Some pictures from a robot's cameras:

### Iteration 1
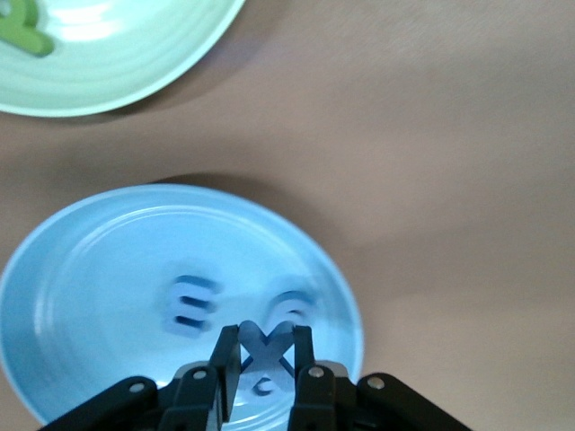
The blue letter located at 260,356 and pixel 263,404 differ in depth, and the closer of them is the blue letter located at 260,356.
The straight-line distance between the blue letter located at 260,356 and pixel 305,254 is 5.9 centimetres.

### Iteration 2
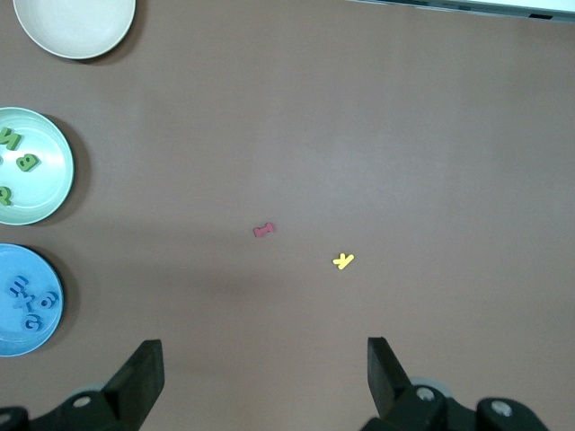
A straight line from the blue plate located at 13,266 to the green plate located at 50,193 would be 14.6 centimetres long.
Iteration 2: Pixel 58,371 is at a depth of 62.6 centimetres.
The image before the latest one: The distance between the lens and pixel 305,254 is 19.3 centimetres.
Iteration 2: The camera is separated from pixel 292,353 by 62.1 centimetres.
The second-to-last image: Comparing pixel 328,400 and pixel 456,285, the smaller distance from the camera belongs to pixel 328,400.
